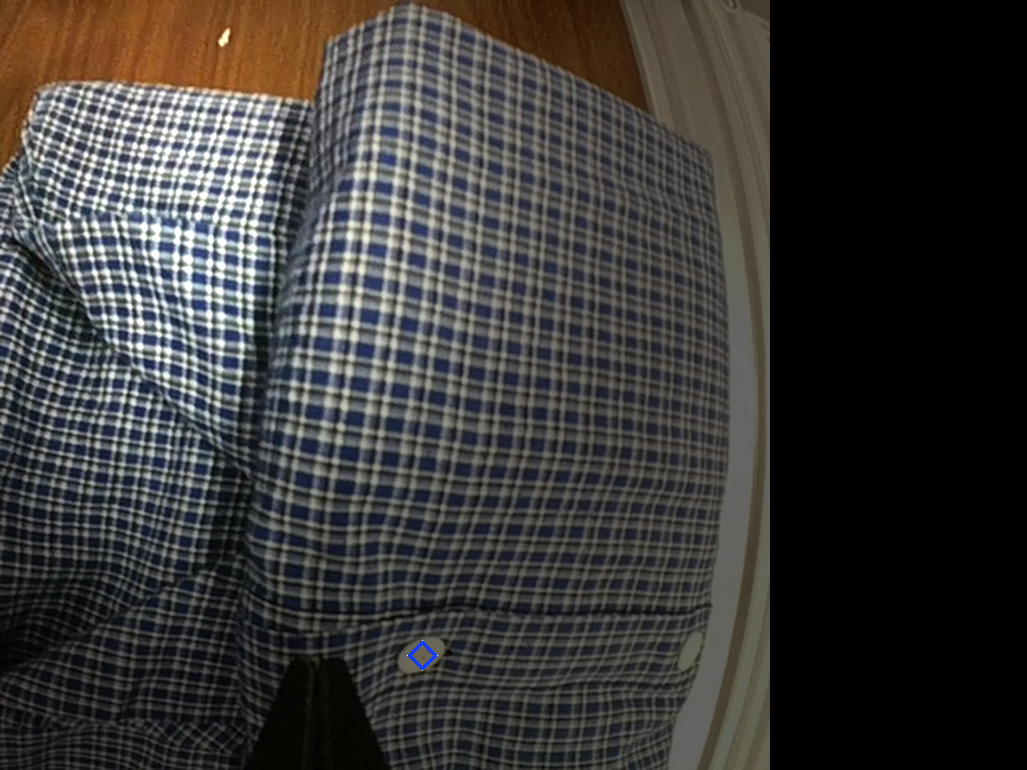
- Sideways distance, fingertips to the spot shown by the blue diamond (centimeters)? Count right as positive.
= +2.7
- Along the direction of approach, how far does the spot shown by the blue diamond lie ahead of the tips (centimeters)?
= 2.4
